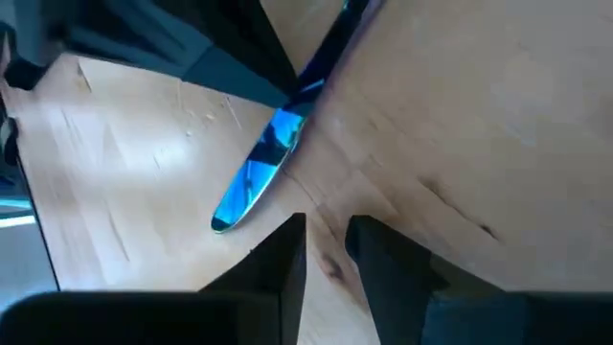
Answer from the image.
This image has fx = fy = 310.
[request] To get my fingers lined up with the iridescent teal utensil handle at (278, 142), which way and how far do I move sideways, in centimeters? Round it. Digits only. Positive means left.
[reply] +2
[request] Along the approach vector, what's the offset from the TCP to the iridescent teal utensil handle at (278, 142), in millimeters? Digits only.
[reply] 23
